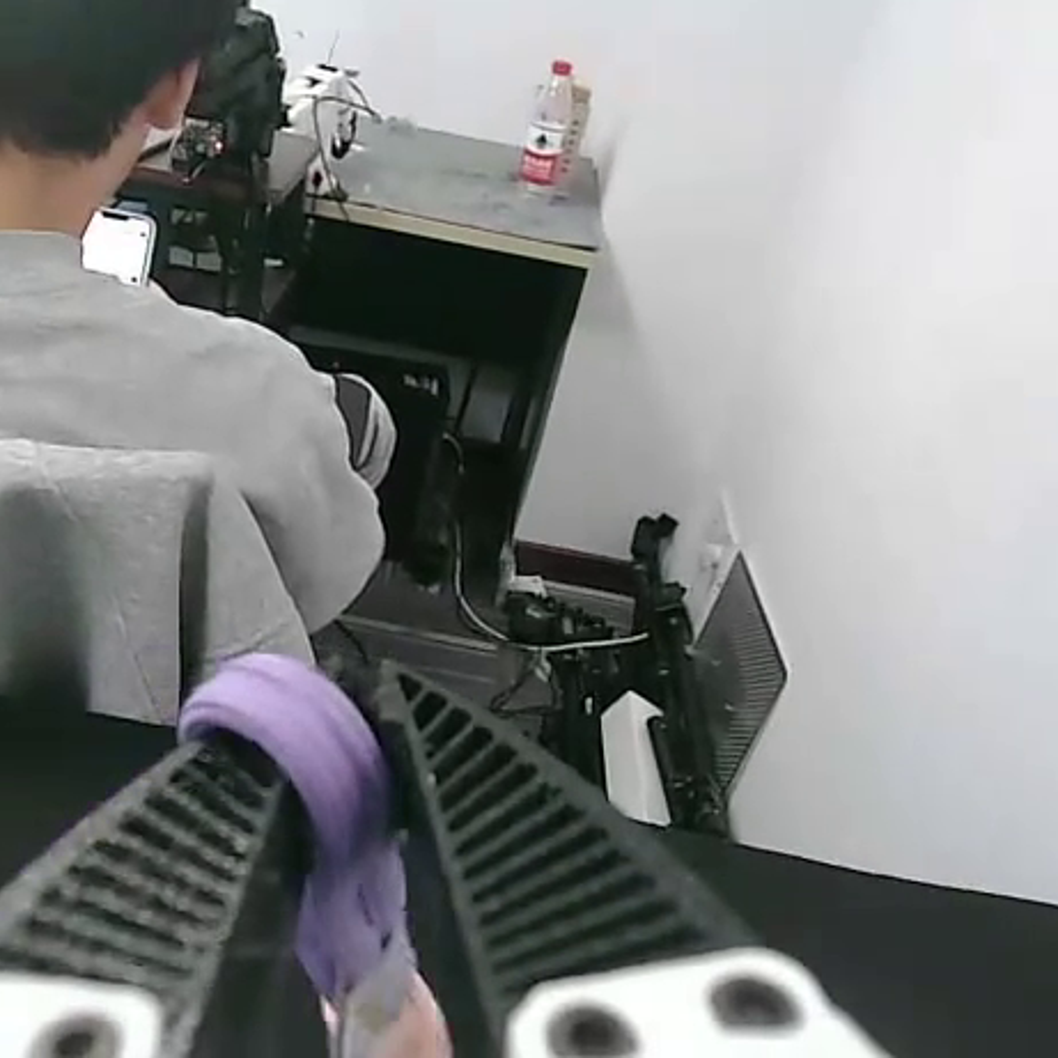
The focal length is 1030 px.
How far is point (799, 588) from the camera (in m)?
1.26
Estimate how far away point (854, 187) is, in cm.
134.9
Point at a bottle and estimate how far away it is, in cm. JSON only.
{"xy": [556, 106], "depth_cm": 167.0}
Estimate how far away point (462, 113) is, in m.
1.79
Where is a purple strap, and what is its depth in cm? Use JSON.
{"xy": [347, 804], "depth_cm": 11.5}
